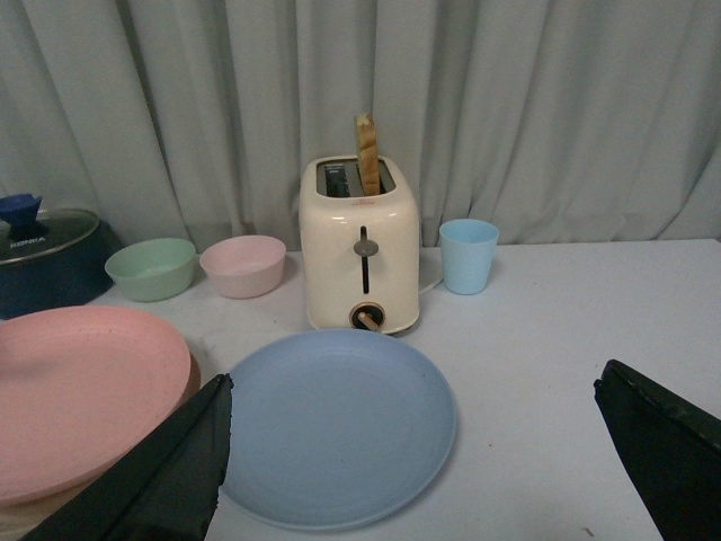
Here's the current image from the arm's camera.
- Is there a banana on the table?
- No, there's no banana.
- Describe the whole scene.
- A white table in front of pale grey curtains holds a cream toaster with a piece of bread sticking out, green and pink bowls, a light blue cup and a dark blue pot with a lid. A blue plate lies near the front, with a raised pink plate to its left. Two dark gripper fingers reach in from the lower left and right.
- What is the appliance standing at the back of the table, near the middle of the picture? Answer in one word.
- Toaster
- How would the gripper need to translate, in its own coordinates, for its tips to touch the blue plate at 332,423?
- left: 1.4 in, then down: 10.2 in, then forward: 8.6 in
